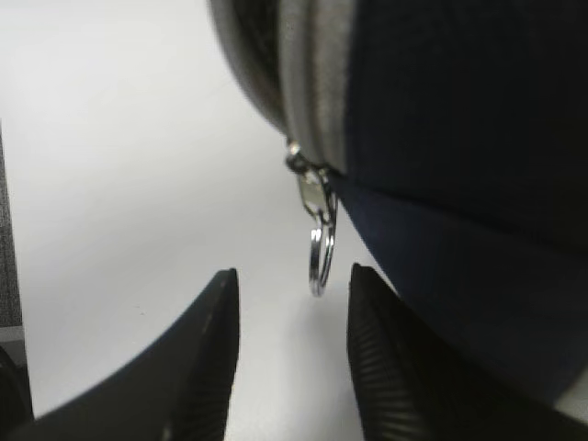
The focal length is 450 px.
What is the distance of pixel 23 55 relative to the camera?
27.3cm

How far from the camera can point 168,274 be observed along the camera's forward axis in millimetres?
192

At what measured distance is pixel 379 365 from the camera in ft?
0.28

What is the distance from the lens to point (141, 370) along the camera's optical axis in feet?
0.24

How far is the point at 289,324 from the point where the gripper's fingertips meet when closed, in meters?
0.06

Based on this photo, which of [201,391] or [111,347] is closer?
[201,391]

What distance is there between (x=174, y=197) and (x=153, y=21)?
12.1cm

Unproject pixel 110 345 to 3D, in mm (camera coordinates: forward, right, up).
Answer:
(183, -74, -57)

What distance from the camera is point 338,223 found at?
7.39 inches

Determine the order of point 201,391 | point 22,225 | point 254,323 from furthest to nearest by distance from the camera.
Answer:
1. point 22,225
2. point 254,323
3. point 201,391

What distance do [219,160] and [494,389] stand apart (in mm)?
167

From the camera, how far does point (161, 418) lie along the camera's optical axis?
0.06 metres

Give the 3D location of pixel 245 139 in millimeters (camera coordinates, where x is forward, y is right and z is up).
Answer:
(216, -24, 31)

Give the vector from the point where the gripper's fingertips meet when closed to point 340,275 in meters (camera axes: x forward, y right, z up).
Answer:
(0.057, 0.019, -0.003)

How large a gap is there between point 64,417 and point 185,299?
0.13 metres

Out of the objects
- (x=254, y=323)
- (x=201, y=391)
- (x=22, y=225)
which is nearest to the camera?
(x=201, y=391)

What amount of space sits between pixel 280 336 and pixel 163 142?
0.372ft

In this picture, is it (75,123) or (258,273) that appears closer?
(258,273)

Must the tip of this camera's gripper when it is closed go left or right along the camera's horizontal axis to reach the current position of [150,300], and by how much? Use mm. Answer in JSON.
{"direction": "left", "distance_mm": 59}

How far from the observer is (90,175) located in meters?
0.22

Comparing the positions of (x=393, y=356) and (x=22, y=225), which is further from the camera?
(x=22, y=225)

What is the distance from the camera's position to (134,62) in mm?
253

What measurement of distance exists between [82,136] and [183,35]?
0.259 feet

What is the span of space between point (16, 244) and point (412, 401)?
0.21 metres

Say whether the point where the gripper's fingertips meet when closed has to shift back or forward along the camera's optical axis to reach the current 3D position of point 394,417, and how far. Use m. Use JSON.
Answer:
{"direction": "back", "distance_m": 0.047}

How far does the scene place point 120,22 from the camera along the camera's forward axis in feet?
0.89

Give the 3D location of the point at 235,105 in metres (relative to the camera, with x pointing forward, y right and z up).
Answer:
(0.226, -0.030, 0.049)
